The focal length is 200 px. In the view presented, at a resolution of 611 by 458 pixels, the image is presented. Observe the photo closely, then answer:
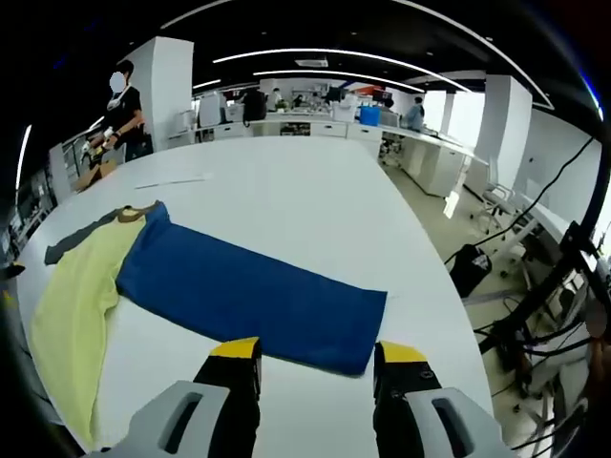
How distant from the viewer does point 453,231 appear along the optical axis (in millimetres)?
1724

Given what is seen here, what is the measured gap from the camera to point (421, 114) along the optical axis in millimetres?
3199

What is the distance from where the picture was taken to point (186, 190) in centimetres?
39.1

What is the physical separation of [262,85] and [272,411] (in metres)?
7.378

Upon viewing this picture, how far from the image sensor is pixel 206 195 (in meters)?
0.366

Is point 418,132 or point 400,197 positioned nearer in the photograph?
point 400,197

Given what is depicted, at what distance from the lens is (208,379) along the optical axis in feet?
0.203

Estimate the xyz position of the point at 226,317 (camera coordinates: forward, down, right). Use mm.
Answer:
(167, 64, -80)

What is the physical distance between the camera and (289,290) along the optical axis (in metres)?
0.197

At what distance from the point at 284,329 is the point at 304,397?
62 millimetres

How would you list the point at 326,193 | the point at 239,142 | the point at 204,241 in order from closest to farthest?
the point at 204,241 → the point at 326,193 → the point at 239,142

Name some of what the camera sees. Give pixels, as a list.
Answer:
- stand (552,284)

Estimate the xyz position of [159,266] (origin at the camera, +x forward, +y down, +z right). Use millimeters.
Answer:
(202, 23, -196)

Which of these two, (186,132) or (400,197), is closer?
(400,197)

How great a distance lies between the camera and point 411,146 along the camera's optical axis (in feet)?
8.389

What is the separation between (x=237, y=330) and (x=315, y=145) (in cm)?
76.3

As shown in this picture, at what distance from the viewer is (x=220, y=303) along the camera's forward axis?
17.6 centimetres

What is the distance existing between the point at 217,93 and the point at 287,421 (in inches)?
105.63
